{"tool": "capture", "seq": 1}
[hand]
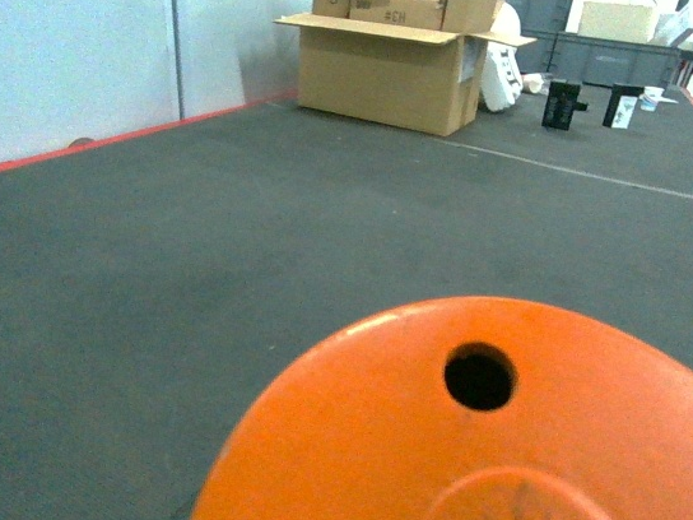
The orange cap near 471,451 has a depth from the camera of 7 cm.
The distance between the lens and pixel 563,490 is 6 cm.
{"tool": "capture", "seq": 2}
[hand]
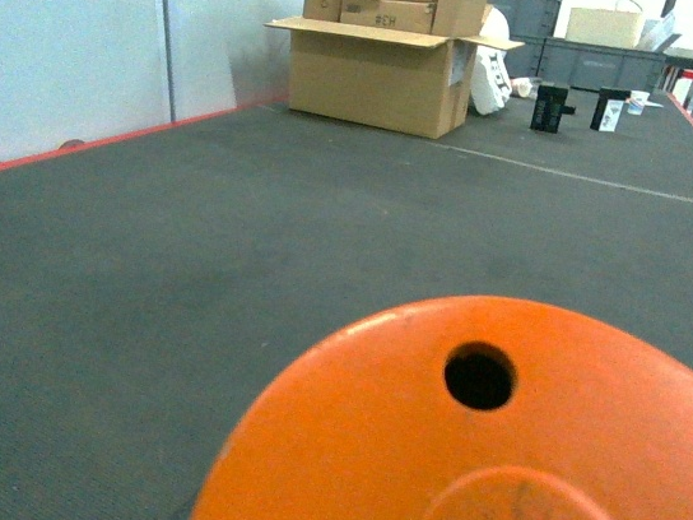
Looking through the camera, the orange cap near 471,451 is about 7 cm away.
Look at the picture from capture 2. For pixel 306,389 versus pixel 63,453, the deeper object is pixel 63,453.
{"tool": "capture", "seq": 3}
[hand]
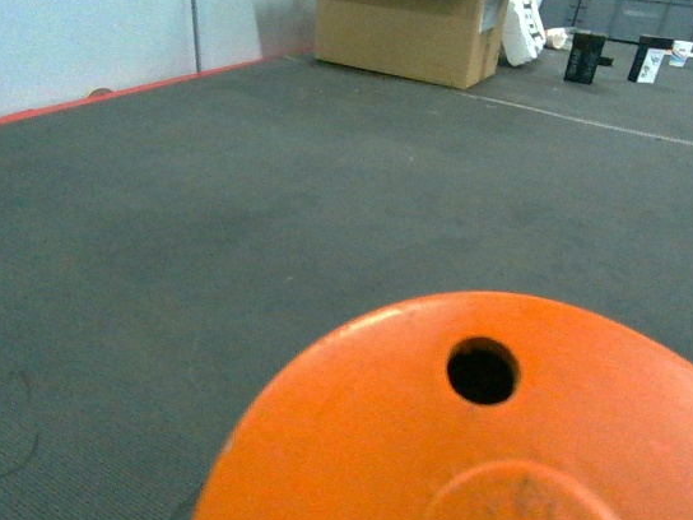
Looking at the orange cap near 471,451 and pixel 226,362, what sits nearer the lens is the orange cap near 471,451.
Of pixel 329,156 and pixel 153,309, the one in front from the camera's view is pixel 153,309.
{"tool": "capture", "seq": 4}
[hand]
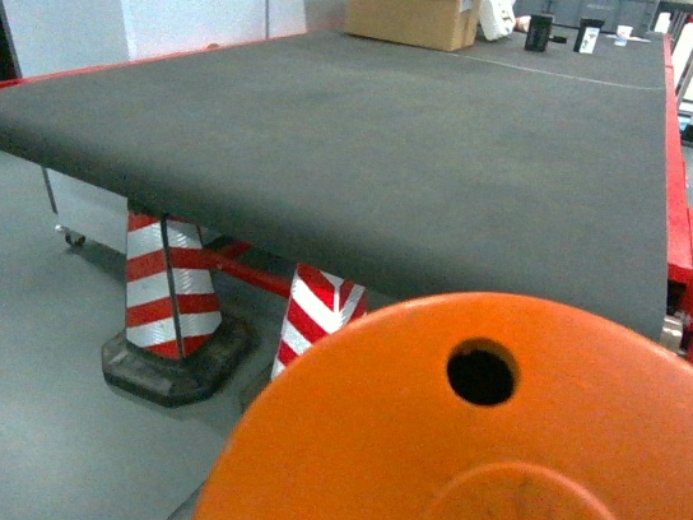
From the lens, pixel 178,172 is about 81 cm away.
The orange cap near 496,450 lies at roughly 7 cm from the camera.
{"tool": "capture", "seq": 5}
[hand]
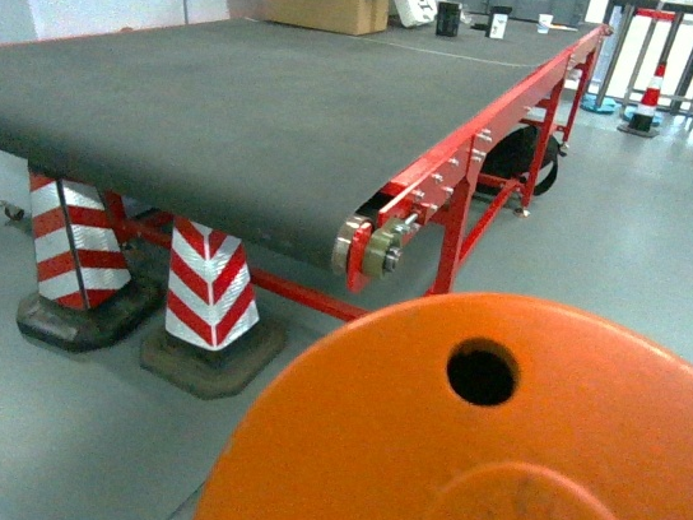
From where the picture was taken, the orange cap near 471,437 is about 8 cm away.
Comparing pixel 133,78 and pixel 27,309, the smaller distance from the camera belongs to pixel 133,78.
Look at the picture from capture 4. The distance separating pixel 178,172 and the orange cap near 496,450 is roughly 81 cm.
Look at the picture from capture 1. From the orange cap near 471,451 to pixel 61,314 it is 58 cm.
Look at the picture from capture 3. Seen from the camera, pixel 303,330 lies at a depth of 46 cm.
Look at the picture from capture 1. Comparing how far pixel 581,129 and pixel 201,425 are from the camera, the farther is pixel 581,129.
